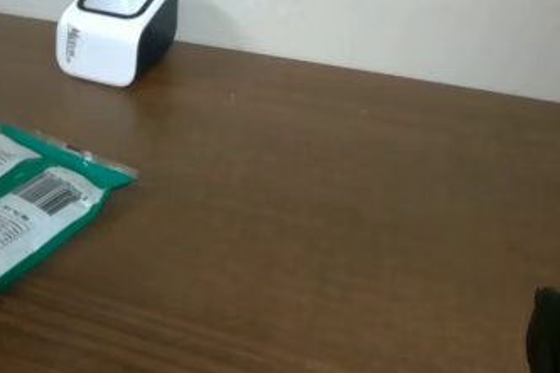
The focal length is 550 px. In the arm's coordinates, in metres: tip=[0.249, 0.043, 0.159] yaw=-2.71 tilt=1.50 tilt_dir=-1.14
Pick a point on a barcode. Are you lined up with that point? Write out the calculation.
Barcode: at (44, 191)
Where the gripper would land if lowered straight down: below the picture
Gap right in the picture ≈ -0.127 m
Gap up in the picture ≈ 0.226 m
Picture right, in the arm's axes = (cos(yaw), sin(yaw)) = (cos(-2.71), sin(-2.71)) = (-0.908, -0.418)
Picture up, in the arm's axes = (-sin(yaw), cos(yaw)) = (0.418, -0.908)
Move = gap right · picture right + gap up · picture up = -0.127 · (-0.908, -0.418) + 0.226 · (0.418, -0.908) = (0.210, -0.152) m
Goal = tip + move = (0.249, 0.043) + (0.210, -0.152) = (0.459, -0.109) m
Length of the move = √(0.210² + (-0.152)²) = 0.259 m
Lined up (within 0.02 m)? 0.259 ≥ 0.02, so no
